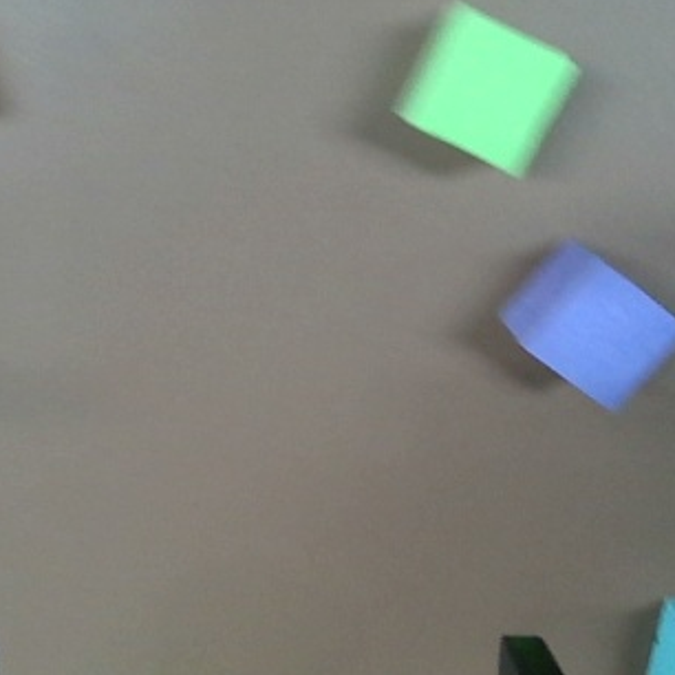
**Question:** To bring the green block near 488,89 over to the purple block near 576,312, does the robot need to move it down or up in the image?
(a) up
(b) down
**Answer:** (b) down

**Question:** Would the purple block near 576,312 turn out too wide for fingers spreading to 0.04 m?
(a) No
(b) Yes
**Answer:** (b) Yes

